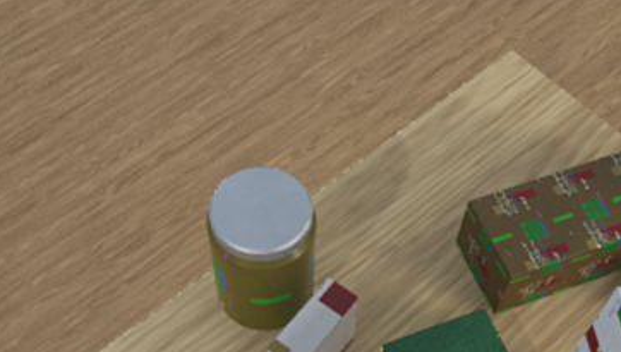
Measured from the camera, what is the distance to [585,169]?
0.769m

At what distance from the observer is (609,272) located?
0.785 metres

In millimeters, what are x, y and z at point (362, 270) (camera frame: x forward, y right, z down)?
(788, 47, 84)

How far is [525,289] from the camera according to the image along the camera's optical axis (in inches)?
29.19

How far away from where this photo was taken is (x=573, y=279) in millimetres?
765

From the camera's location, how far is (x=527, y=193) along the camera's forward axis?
2.473ft

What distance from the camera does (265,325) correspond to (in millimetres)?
738

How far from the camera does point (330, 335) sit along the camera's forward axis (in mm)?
672

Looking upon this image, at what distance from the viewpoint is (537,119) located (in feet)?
2.917

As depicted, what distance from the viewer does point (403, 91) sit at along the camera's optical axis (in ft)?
6.373
